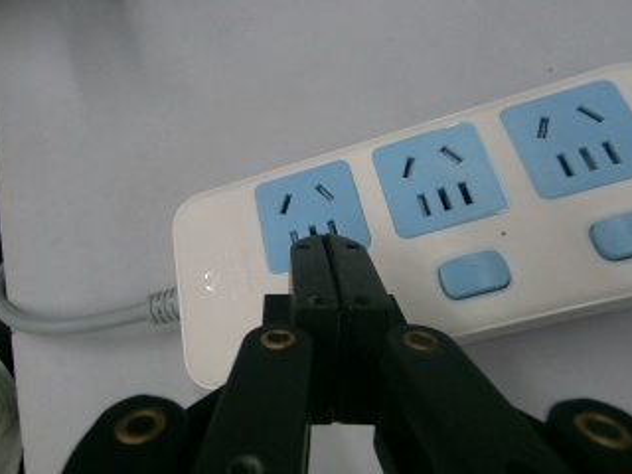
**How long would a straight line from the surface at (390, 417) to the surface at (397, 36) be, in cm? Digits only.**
18.3

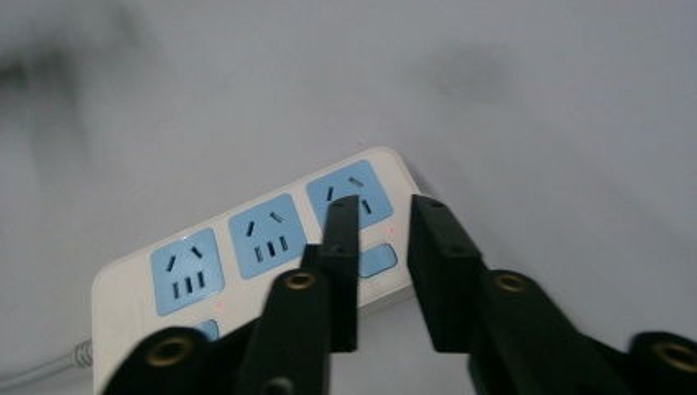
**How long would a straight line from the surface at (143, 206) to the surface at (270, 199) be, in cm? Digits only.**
10.7

